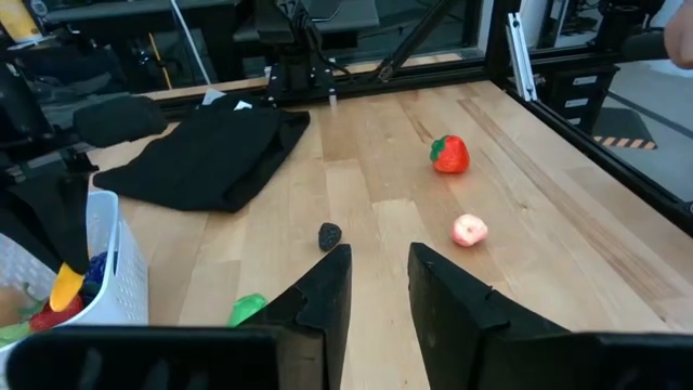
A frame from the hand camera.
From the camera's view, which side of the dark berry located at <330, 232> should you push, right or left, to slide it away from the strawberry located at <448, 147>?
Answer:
right
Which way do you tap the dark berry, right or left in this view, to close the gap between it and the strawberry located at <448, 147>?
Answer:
right
